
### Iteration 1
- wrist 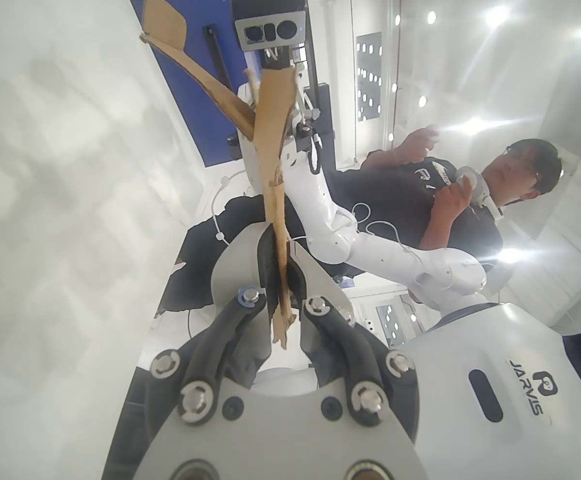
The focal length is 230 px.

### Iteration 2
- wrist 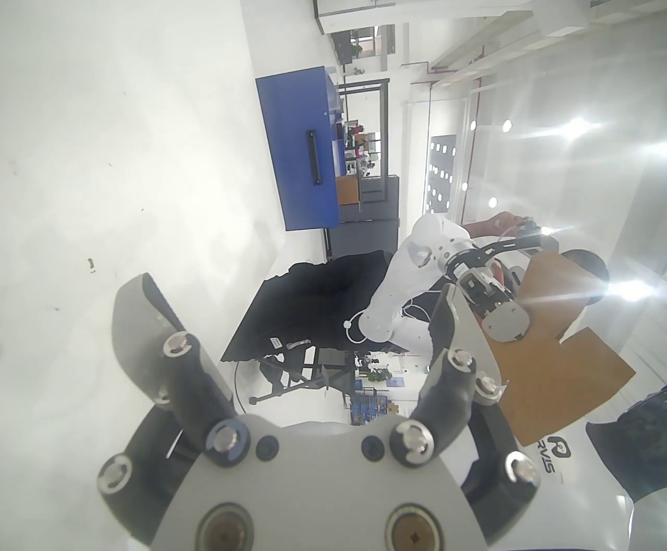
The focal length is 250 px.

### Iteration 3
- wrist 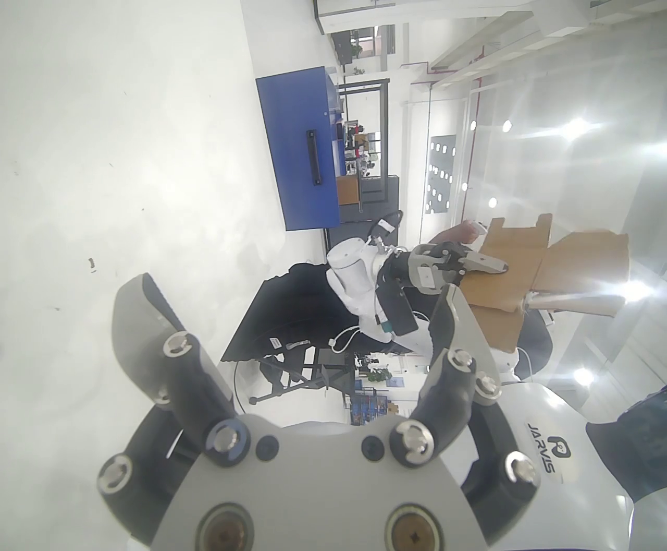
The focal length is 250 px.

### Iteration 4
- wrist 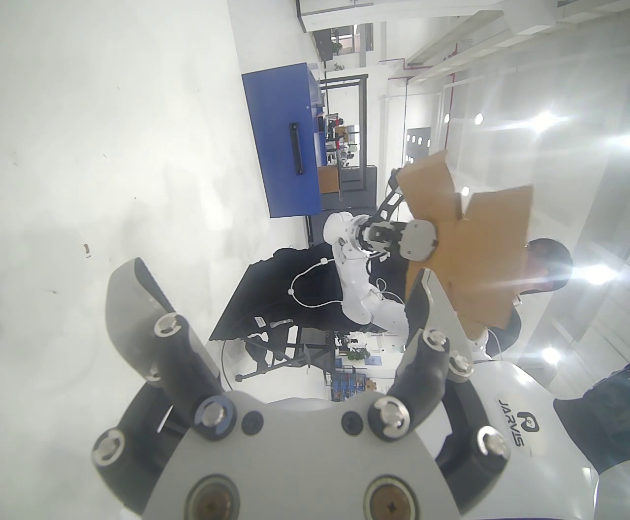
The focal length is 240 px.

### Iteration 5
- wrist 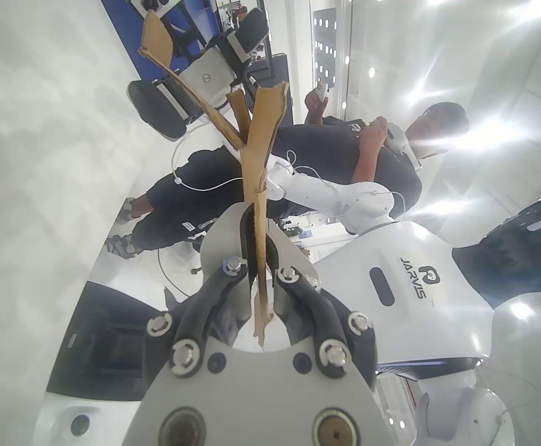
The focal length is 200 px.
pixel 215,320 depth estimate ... 7.3cm
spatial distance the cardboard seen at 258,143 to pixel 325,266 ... 39.8cm
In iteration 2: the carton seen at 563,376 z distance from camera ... 28.0cm
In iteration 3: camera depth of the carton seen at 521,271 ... 28.8cm
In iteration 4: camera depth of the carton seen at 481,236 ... 26.4cm
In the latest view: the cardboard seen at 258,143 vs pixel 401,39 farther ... Pixel 401,39
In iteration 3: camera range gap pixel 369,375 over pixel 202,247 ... 557.6cm
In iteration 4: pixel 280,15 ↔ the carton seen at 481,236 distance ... 511.8cm
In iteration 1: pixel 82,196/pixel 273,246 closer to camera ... Pixel 273,246
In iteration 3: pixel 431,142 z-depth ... 654.7cm
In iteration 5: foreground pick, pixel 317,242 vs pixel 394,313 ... Pixel 394,313
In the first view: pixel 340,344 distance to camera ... 7.5cm
